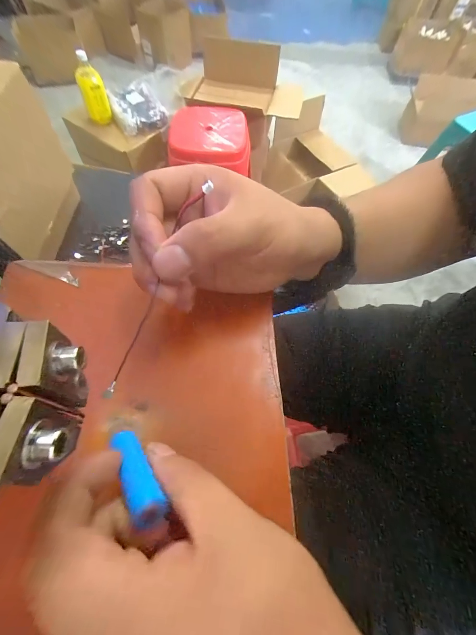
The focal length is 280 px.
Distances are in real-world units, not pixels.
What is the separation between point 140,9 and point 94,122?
1.21 metres

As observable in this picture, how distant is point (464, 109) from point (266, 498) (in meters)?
2.44

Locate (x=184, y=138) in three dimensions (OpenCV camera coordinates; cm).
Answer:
(-18.7, -62.2, 98.2)

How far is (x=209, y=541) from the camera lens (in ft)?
0.34

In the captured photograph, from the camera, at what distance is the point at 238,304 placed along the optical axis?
0.712 feet

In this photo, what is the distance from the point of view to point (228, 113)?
96.3 centimetres

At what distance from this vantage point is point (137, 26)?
1712 mm

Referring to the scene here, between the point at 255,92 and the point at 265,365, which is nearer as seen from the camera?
the point at 265,365

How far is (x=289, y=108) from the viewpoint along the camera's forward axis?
131.3cm

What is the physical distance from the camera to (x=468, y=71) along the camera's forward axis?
1766 millimetres

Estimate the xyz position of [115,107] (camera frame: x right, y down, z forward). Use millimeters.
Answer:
(-445, -763, 1024)

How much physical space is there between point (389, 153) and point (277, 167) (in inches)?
25.84

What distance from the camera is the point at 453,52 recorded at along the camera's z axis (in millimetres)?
1741

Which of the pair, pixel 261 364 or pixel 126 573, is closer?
pixel 126 573

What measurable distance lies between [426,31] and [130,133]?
212.5cm

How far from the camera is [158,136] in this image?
102.8 centimetres

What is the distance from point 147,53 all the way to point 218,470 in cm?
249.0

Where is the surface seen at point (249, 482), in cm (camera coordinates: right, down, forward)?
(0.7, 10.1, 17.2)

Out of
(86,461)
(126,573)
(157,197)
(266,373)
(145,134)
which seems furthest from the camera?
(145,134)

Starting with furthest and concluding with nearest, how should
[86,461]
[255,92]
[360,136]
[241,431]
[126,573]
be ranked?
1. [360,136]
2. [255,92]
3. [241,431]
4. [86,461]
5. [126,573]

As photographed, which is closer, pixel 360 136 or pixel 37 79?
pixel 360 136

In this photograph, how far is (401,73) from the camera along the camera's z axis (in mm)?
1809

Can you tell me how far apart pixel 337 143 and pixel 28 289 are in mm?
1657
